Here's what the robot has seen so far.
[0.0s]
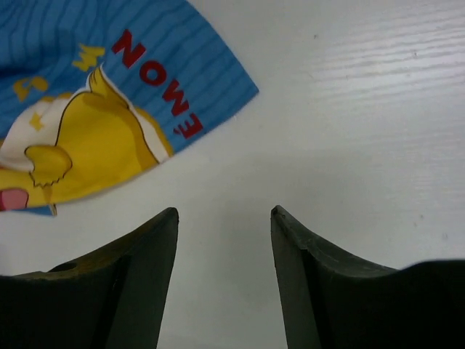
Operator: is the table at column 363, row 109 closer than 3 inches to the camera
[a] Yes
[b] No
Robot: [b]
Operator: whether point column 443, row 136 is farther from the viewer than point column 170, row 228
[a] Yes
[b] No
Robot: [a]
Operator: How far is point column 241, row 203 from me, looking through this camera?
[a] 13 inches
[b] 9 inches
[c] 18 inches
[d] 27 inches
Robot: [b]
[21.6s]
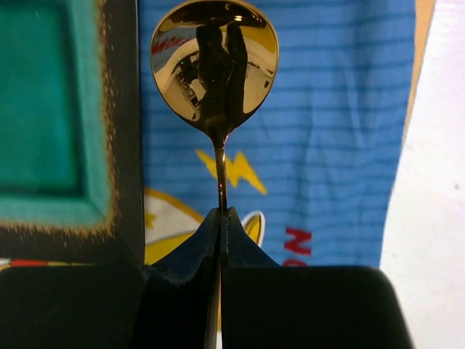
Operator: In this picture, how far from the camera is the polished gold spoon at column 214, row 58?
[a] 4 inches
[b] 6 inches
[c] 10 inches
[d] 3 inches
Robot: [a]
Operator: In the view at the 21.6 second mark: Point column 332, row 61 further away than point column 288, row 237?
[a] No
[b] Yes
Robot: [a]
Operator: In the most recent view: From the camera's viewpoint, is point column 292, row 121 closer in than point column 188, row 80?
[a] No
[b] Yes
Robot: [a]
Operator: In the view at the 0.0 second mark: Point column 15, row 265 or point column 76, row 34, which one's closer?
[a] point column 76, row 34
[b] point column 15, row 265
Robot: [a]
